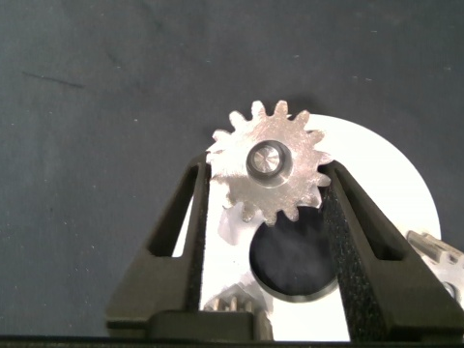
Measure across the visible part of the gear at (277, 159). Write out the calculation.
Actual size ≈ 3.8 cm
Endpoints: (221, 185), (321, 140)
Size in the image = √((321 - 221)² + (185 - 140)²) = 110 px
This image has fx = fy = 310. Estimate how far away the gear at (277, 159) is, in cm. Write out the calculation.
Distance from the camera = focal length × actual size / size in the image = 310 × 3.8 / 110 = 10.7 cm
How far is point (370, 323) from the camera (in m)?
0.072
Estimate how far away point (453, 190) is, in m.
0.161
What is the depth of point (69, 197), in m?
0.163
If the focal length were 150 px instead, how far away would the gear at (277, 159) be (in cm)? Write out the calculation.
Distance from the camera = focal length × actual size / size in the image = 150 × 3.8 / 110 = 5.2 cm
